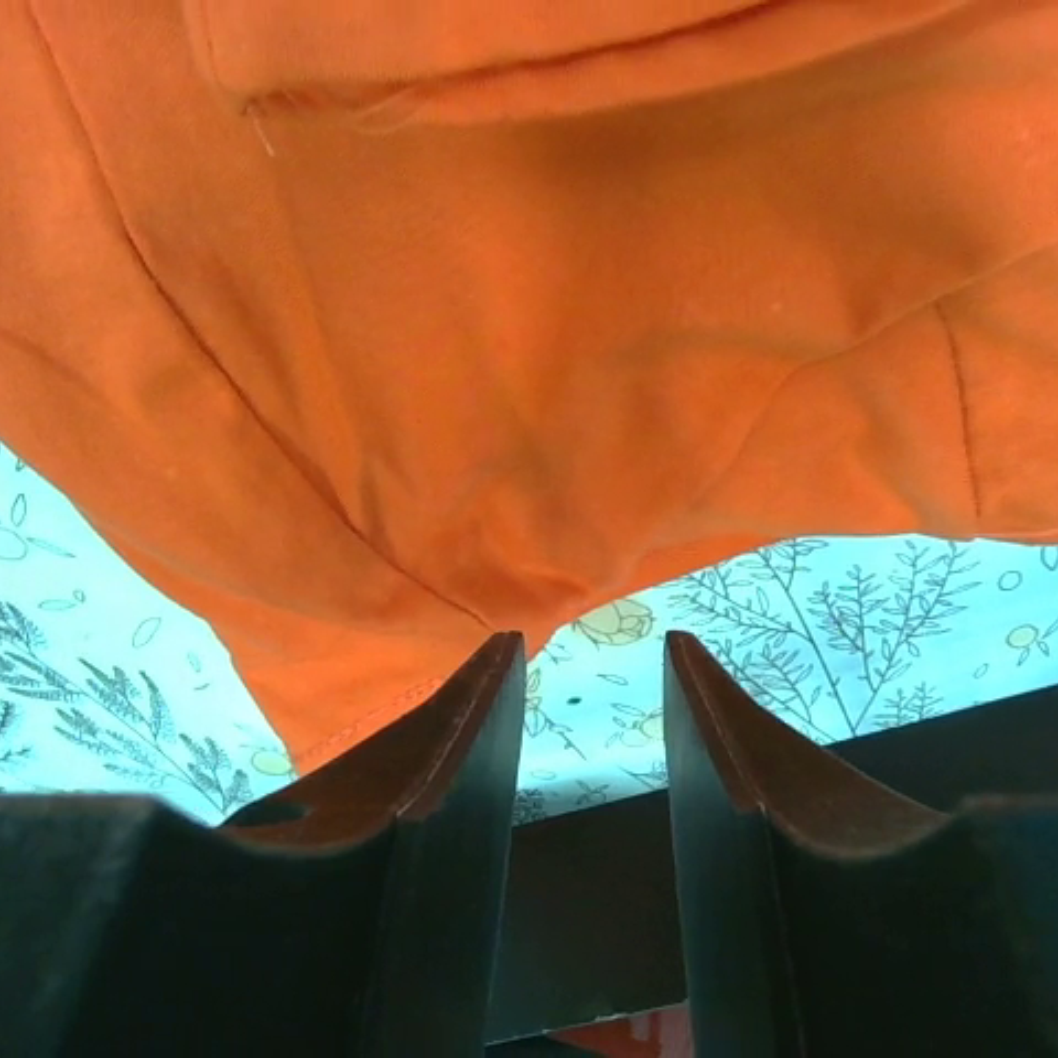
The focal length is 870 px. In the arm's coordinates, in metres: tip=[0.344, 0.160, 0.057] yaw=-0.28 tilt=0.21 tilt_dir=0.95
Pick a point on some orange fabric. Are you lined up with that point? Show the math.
Orange fabric: pixel (430, 325)
Going straight down, the gripper lands at: (583, 545)
Error right in the picture: about -0.025 m
Error up in the picture: about 0.046 m
Picture right, in the arm's axes = (cos(yaw), sin(yaw)) = (cos(-0.28), sin(-0.28)) = (0.961, -0.276)
Picture up, in the arm's axes = (-sin(yaw), cos(yaw)) = (0.276, 0.961)
Move = error right * picture right + error up * picture up = -0.025 * (0.961, -0.276) + 0.046 * (0.276, 0.961) = (-0.011, 0.051) m
Target = tip + move = (0.344, 0.160) + (-0.011, 0.051) = (0.333, 0.211) m
Length of the move = sqrt((-0.011)^2 + 0.051^2) = 0.052 m
Lined up (within 0.02 m)? 0.052 >= 0.02, so no
